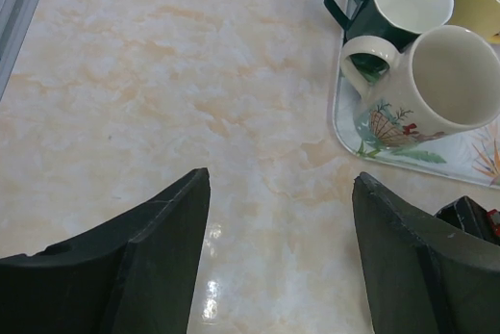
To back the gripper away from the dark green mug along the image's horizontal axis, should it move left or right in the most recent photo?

Left.

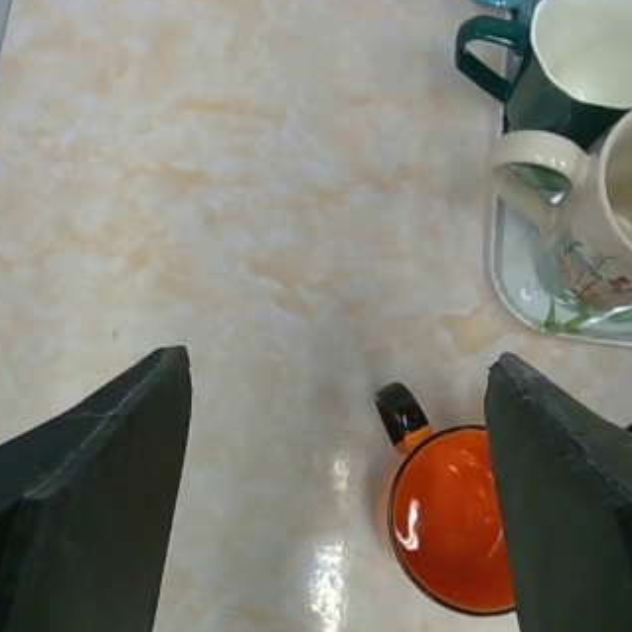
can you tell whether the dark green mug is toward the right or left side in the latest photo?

Right.

